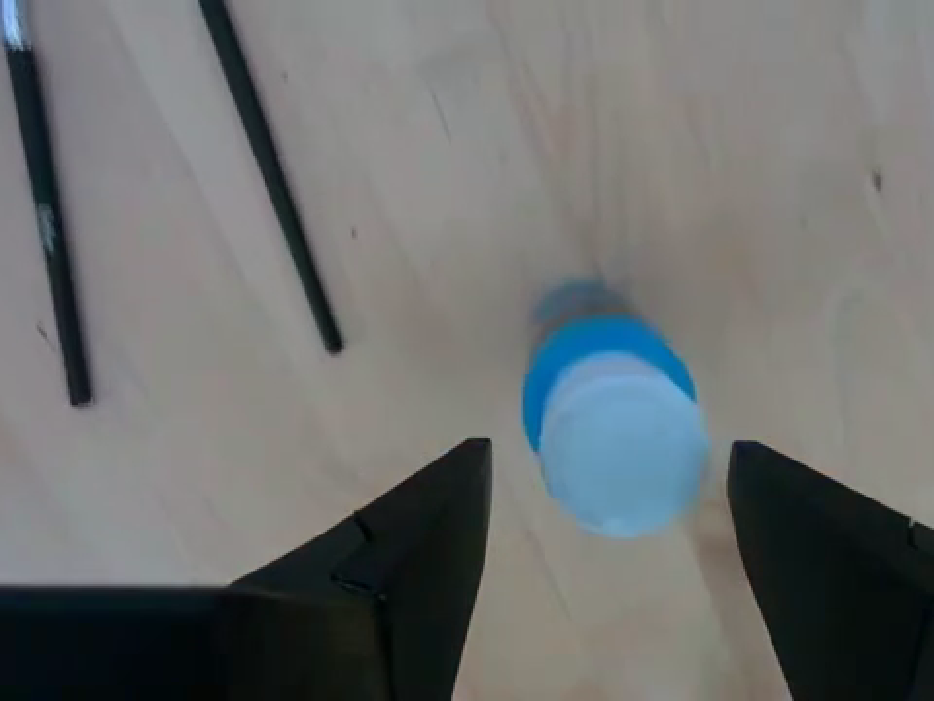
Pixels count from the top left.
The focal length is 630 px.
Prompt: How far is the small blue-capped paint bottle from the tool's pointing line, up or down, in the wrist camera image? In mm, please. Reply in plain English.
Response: In tool coordinates, the vertical delta from the gripper's pointing axis to the small blue-capped paint bottle is 14mm up.

